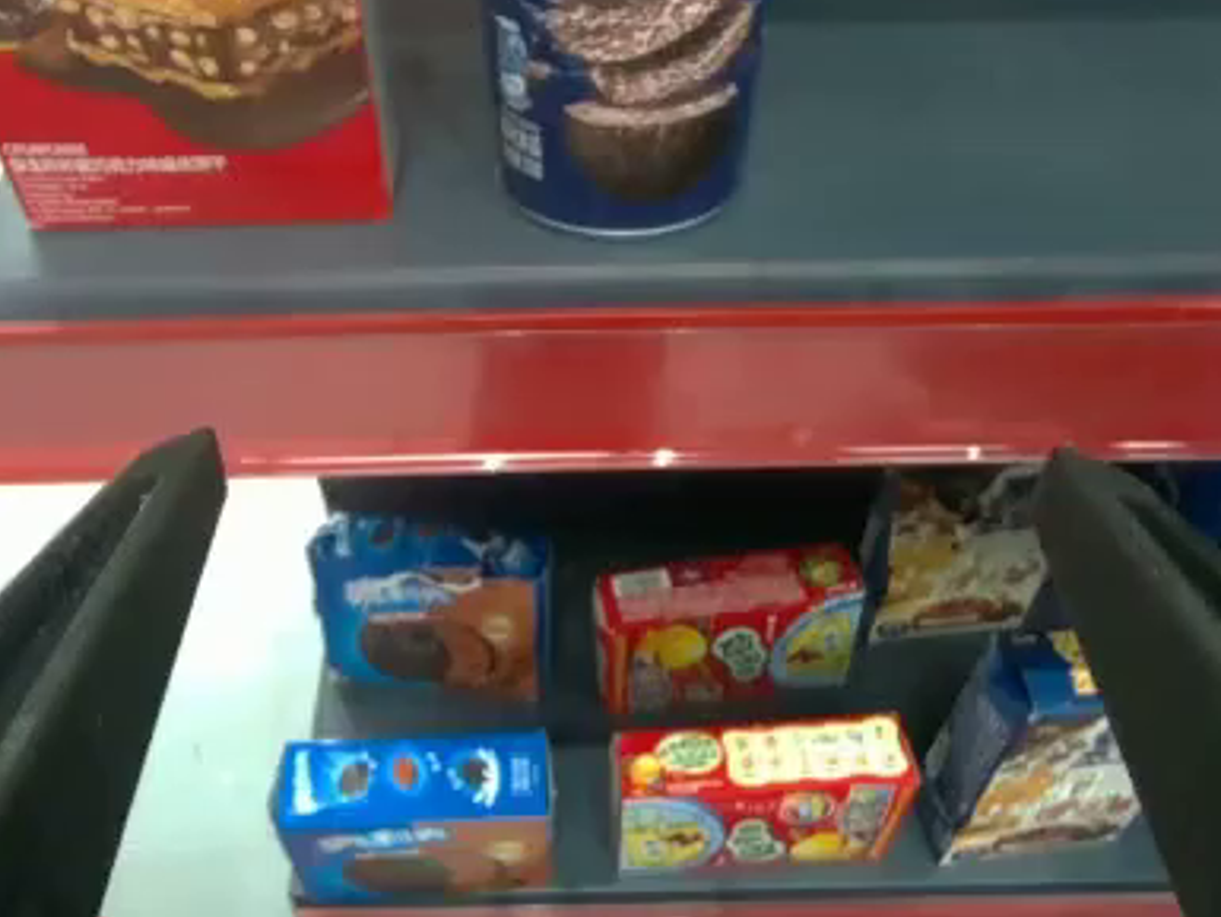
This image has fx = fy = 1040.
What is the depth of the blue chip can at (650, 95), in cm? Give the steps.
Physical size ≈ 6.2 cm
Endpoints: (496, 95), (753, 95)
Size in pixels = 753 - 496 = 257 px
Distance = focal length * physical size / size in pixels = 1040 * 6.2 / 257 = 25.1 cm
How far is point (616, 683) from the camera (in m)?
0.63
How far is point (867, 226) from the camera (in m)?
0.26
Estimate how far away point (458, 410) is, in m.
0.26
